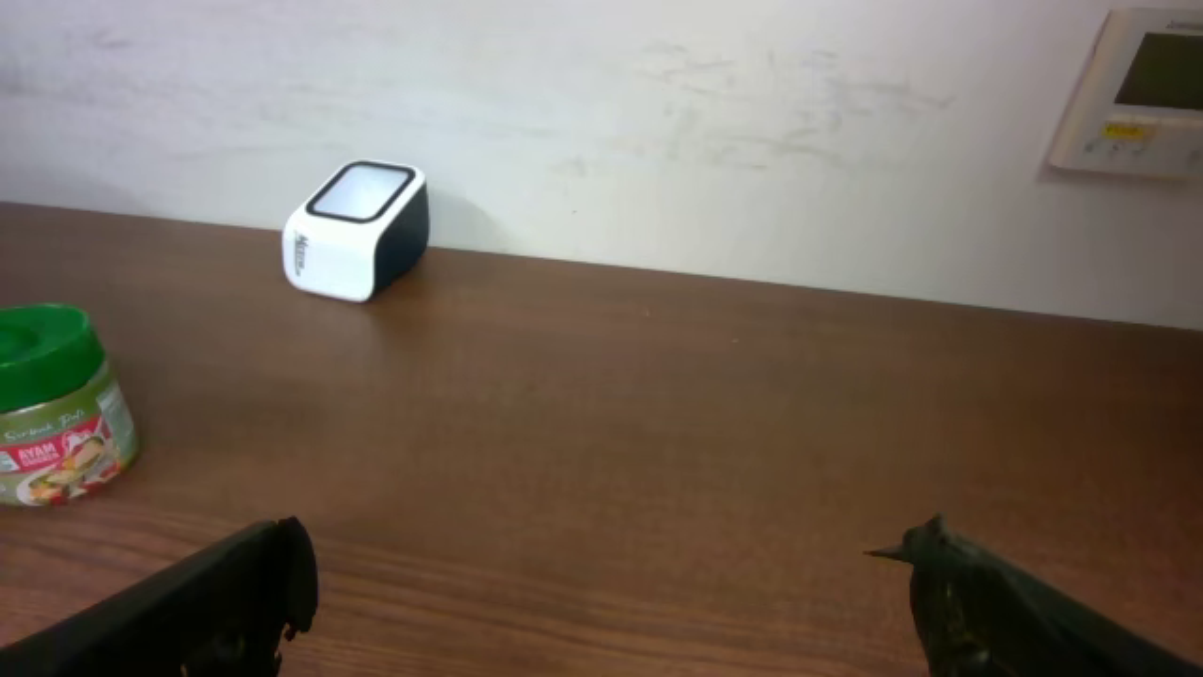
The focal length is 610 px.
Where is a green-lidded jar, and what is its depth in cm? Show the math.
Location: (68, 440)
Endpoints: (68, 307), (68, 499)
Size in pixels = 499 - 307 = 192 px
Real size: about 9.8 cm
Depth = focal length * real size / size in pixels = 610 * 9.8 / 192 = 31.1 cm
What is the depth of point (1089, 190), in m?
0.540
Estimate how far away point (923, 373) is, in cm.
48.6
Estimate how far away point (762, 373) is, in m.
0.470
